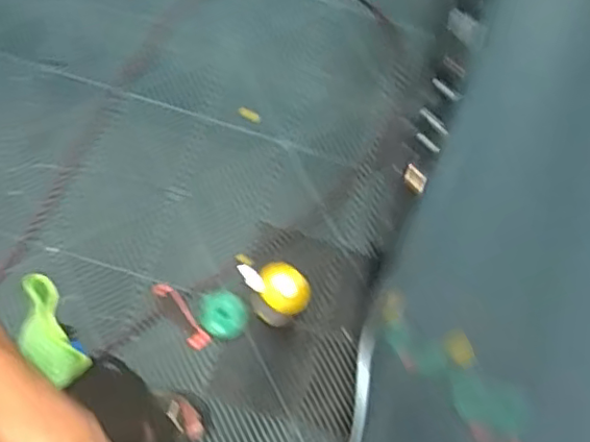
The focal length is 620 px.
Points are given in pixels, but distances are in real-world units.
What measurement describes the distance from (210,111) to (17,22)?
502 millimetres

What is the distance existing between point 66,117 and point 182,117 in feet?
0.857

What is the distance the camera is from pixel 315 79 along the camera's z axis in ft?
4.745

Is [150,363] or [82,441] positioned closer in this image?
[82,441]

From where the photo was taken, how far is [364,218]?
1.380 meters

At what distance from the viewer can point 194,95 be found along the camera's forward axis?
1.446 meters

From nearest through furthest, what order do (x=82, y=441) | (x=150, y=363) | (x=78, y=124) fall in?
(x=82, y=441), (x=150, y=363), (x=78, y=124)

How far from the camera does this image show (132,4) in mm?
1515

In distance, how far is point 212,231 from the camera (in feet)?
4.475

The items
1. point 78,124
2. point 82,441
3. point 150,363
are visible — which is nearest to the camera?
point 82,441

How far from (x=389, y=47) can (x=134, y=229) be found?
0.733m

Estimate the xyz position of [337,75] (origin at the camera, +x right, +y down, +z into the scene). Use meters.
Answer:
(0.098, -0.338, 1.441)

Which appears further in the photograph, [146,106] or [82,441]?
[146,106]

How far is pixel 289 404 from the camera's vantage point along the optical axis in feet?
4.163

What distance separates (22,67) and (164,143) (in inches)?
15.01

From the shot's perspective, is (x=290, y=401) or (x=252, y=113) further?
(x=252, y=113)

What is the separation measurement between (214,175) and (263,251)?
209 mm

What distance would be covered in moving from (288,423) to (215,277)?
1.103 feet

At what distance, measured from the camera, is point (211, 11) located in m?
1.509

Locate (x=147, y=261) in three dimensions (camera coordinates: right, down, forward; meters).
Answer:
(-0.317, 0.086, 1.333)

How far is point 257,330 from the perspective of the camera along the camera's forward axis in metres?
1.294

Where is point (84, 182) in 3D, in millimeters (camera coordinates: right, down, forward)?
(-465, -84, 1373)

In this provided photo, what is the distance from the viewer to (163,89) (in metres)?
1.442
